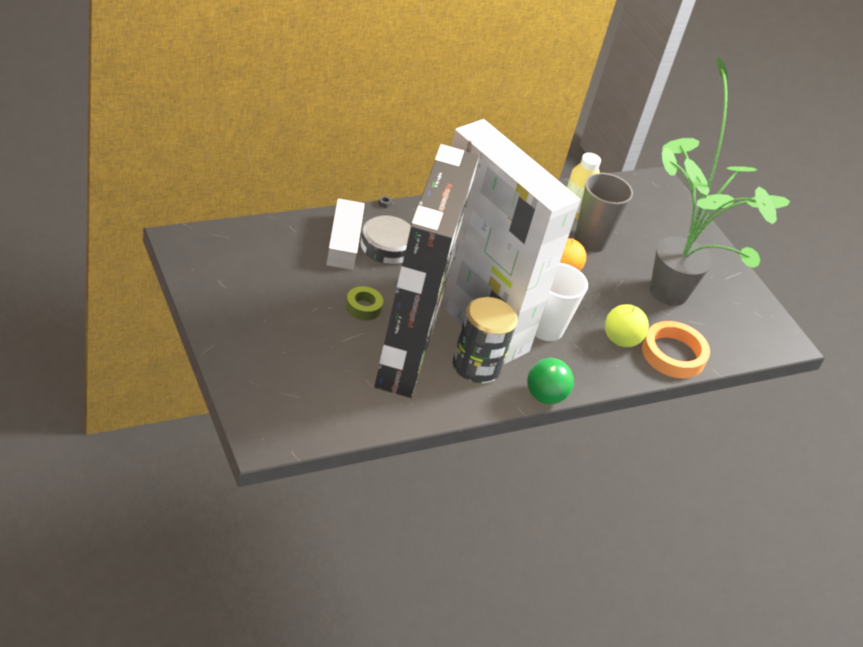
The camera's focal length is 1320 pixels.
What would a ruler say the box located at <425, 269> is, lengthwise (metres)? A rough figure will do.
Roughly 0.4 meters.
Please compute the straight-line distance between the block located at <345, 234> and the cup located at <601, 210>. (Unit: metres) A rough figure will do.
Roughly 0.4 meters.
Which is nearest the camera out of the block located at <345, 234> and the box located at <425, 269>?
The box.
